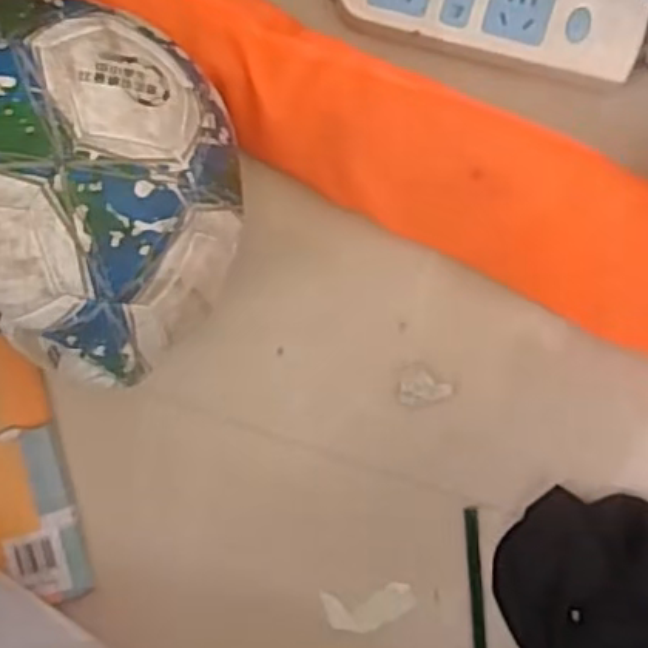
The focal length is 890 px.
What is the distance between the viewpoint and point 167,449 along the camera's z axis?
1.846 feet

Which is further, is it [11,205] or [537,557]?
[537,557]

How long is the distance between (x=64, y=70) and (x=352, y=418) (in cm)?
28.5

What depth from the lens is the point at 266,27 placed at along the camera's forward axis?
49.9 centimetres

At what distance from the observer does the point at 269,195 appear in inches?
21.45

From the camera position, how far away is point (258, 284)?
21.73 inches

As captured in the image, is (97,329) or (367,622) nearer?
(97,329)

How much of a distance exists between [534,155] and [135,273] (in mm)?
230

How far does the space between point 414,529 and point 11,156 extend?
33.8cm

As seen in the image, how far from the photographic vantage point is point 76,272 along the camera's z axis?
1.245 ft

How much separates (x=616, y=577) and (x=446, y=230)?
22.4cm

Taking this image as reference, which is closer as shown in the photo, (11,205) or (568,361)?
(11,205)

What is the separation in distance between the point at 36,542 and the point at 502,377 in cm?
30.7

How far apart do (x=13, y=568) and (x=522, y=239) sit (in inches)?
14.43

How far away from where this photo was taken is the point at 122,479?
561mm

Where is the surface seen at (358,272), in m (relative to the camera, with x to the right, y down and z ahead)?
(0.019, -0.032, 0.551)

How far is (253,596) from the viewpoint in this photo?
1.862ft

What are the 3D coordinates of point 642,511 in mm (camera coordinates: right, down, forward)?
(178, 106, 544)

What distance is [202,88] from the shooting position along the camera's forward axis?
1.428 feet

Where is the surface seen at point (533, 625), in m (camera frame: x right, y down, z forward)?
(0.120, 0.178, 0.556)

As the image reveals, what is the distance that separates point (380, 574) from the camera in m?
0.565
